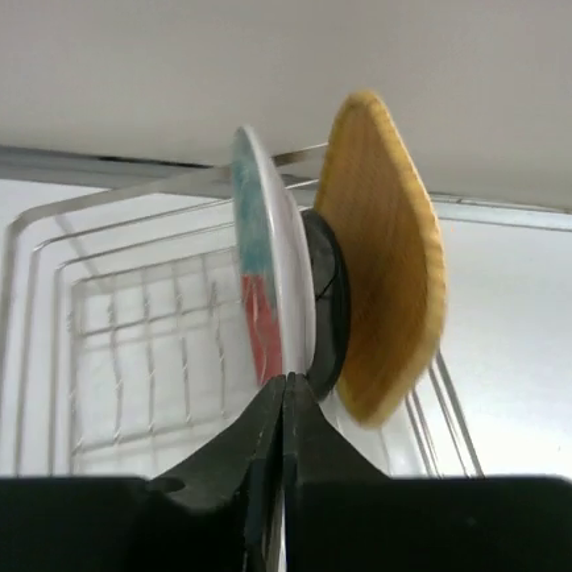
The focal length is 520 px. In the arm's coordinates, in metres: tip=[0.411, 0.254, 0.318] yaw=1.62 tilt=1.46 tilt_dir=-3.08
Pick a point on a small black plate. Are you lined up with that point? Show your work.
Small black plate: pixel (330, 310)
Going straight down, the gripper lands at: (350, 554)
Error right in the picture: about 0.002 m
Error up in the picture: about 0.125 m
Picture right, in the arm's axes = (cos(yaw), sin(yaw)) = (cos(1.62), sin(1.62)) = (-0.049, 0.999)
Picture up, in the arm's axes = (-sin(yaw), cos(yaw)) = (-0.999, -0.049)
Move = error right * picture right + error up * picture up = 0.002 * (-0.049, 0.999) + 0.125 * (-0.999, -0.049) = (-0.125, -0.004) m
Target = tip + move = (0.411, 0.254) + (-0.125, -0.004) = (0.286, 0.250) m
Distance to move = sqrt((-0.125)^2 + (-0.004)^2) = 0.125 m
Lined up (within 0.02 m)? 0.125 >= 0.02, so no
